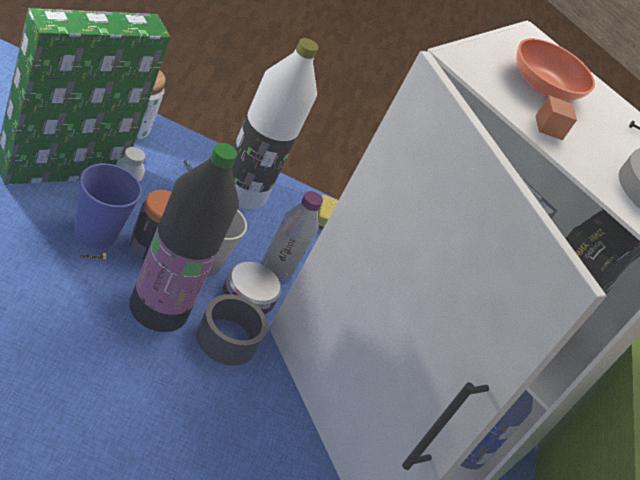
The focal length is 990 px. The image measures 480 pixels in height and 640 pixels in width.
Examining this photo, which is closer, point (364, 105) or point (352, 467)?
point (352, 467)

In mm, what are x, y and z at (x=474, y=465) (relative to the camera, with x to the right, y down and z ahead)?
(224, 326, 1434)

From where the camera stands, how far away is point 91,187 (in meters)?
1.460

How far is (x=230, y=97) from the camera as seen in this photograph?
3.164 metres

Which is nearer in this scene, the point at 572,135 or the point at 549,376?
the point at 572,135

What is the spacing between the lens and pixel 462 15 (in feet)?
13.815

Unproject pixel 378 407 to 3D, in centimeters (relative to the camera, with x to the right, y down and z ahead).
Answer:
(7.4, 21.3, 125.9)

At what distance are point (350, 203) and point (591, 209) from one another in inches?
13.11

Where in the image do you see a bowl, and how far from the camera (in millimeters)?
(553, 70), 1233 millimeters

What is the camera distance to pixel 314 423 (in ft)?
4.564

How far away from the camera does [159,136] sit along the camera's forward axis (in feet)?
5.586

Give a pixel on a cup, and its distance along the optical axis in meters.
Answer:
(101, 217), 1.411 meters

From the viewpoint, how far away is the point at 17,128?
1414mm

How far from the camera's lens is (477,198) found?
42.65 inches

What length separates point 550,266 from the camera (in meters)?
0.997

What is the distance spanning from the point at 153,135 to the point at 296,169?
4.443 ft

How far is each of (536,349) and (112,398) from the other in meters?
0.575

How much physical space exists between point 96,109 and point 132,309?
0.988 feet

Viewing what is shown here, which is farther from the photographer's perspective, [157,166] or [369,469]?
[157,166]
